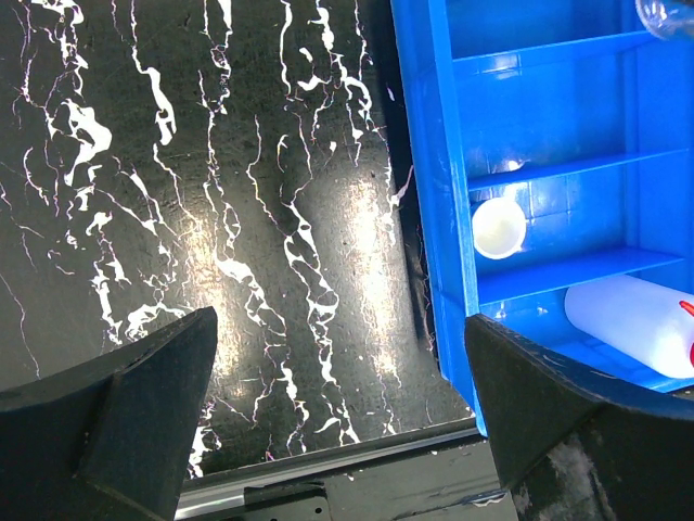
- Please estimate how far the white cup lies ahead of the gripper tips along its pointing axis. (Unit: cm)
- 14.2cm
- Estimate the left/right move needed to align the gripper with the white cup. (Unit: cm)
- 11.3cm right
